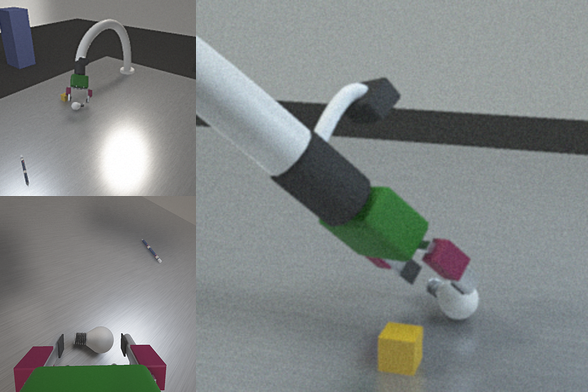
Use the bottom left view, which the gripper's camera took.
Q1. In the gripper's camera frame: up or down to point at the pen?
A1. Up

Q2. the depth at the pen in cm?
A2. ~42.3cm

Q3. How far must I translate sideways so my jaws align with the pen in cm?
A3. 20.4cm to the right

